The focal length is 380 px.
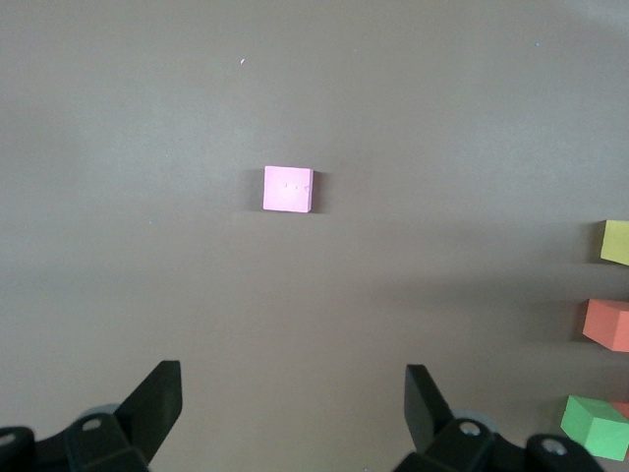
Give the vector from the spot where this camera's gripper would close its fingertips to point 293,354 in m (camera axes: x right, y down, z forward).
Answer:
(-0.029, 0.124, 0.454)

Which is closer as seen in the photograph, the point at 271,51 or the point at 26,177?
the point at 271,51

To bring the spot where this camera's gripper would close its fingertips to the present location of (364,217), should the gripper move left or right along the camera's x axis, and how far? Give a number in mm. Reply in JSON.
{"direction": "right", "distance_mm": 81}

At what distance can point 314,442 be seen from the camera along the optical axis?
2.097 feet

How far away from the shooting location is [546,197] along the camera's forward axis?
0.569 meters

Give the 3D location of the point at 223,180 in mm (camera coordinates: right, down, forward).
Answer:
(-144, -91, 582)

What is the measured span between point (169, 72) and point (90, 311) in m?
0.400

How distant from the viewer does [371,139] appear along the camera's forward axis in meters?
0.566

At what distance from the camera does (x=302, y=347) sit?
61.6 cm

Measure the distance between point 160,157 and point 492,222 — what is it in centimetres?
51.6

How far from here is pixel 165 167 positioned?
582mm

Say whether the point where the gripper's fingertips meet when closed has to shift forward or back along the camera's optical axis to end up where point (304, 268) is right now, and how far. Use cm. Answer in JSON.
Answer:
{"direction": "forward", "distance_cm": 43.3}

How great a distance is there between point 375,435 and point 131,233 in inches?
20.38

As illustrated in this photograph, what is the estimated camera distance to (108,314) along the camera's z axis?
619mm

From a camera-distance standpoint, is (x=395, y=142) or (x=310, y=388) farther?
(x=310, y=388)

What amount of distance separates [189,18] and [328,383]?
59.8 cm

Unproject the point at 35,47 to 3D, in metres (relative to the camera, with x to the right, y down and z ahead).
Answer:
(-0.419, -0.286, 0.563)

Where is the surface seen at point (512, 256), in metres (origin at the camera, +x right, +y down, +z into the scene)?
(0.300, 0.025, 0.584)

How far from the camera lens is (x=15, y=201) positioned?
59.7cm

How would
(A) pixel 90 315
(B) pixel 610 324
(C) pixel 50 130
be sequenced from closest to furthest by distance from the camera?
(B) pixel 610 324 < (C) pixel 50 130 < (A) pixel 90 315

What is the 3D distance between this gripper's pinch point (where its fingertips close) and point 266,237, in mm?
439

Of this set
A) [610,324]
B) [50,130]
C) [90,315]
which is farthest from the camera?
[90,315]

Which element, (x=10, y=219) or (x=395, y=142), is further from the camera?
(x=10, y=219)

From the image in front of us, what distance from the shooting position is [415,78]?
0.552 meters

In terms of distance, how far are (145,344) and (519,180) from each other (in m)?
0.644

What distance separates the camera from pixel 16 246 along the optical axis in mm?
608

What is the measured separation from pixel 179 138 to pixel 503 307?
1.856 ft
